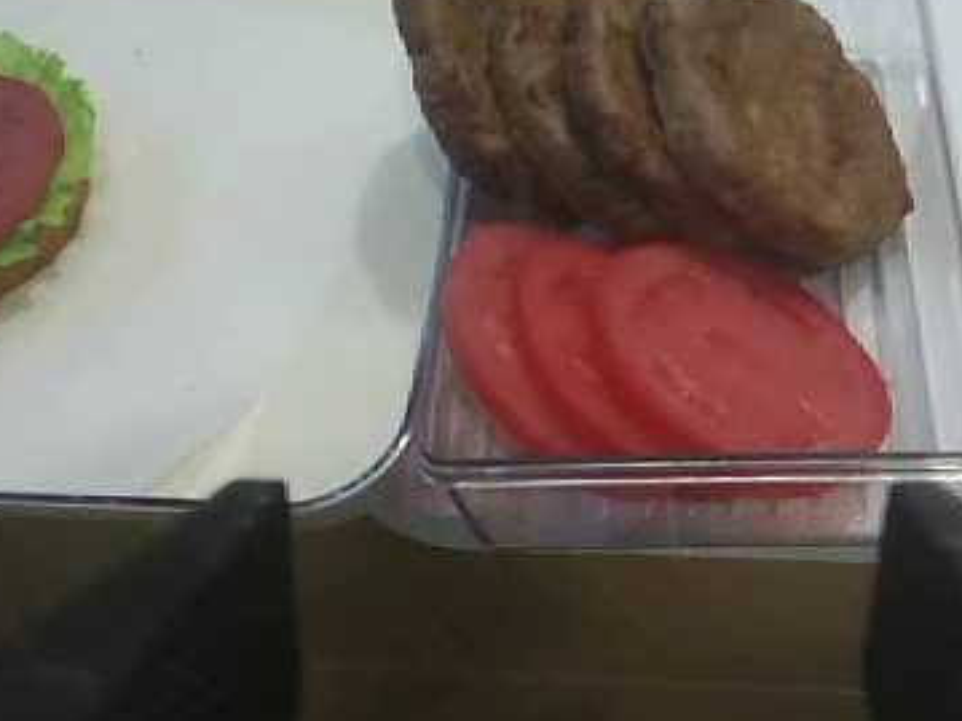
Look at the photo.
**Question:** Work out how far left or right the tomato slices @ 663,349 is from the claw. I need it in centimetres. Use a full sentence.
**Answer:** The arm's lateral step to align the jaws with the tomato slices @ 663,349 is 1.9 centimetres right.

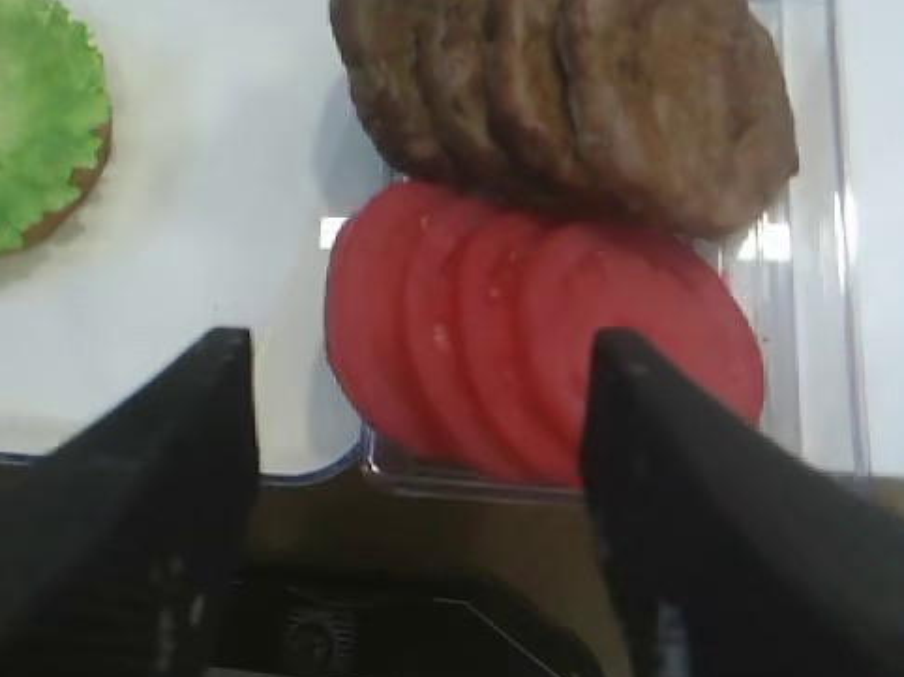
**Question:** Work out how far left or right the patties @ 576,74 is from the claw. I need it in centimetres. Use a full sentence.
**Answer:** The arm's lateral step to align the jaws with the patties @ 576,74 is 4.5 centimetres right.

